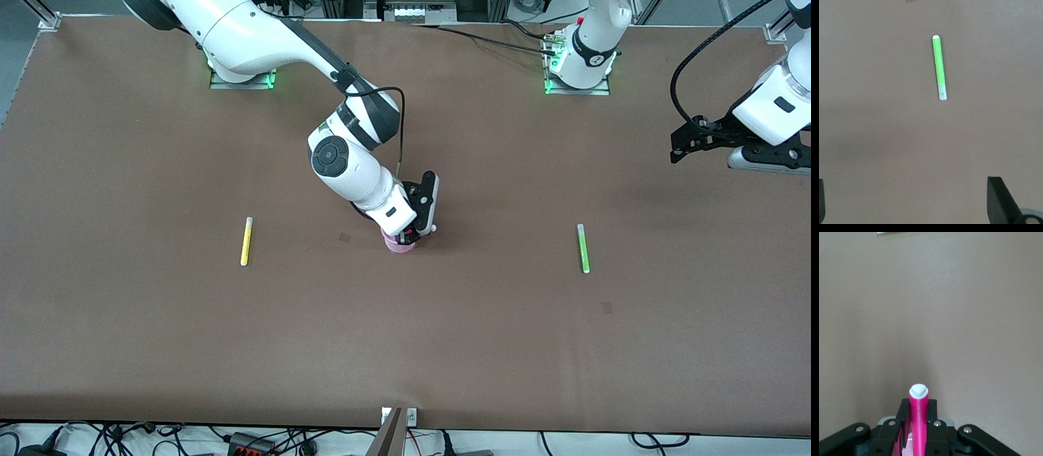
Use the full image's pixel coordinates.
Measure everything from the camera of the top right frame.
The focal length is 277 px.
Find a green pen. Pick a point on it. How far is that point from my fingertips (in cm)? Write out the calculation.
Where the fingertips would meet: pixel (906, 182), depth ≈ 16.4 cm
Green pen: pixel (939, 67), depth ≈ 56.7 cm
Ahead = object depth - fingertip depth = 56.7 - 16.4 = 40.3 cm
Right of the fingertips ≈ 4.1 cm
Down from the fingertips ≈ -8.5 cm
Total distance = sqrt(ahead^2 + right^2 + down^2) = sqrt(40.3^2 + 4.1^2 + (-8.5)^2) = 41.4 cm
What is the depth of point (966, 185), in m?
0.60
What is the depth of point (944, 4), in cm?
55.5
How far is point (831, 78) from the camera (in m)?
0.58
